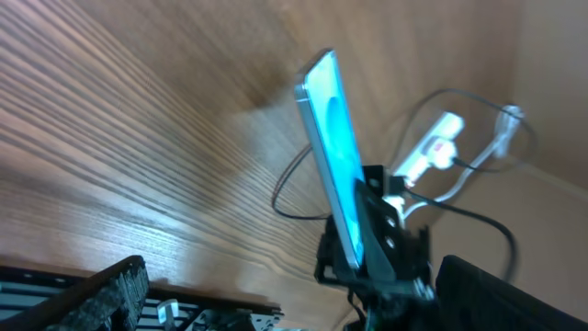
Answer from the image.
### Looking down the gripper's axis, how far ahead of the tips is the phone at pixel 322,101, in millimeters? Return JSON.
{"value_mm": 102}

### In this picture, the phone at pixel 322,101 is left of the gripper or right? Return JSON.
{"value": "right"}

